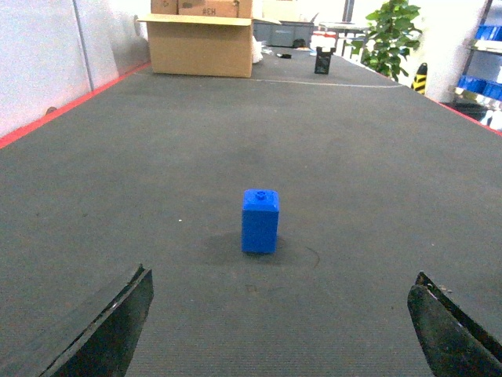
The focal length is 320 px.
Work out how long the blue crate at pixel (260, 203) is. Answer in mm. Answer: approximately 82 millimeters
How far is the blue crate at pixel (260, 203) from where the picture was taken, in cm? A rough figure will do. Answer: approximately 39 centimeters
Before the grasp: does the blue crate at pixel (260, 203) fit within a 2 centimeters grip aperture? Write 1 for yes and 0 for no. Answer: 0
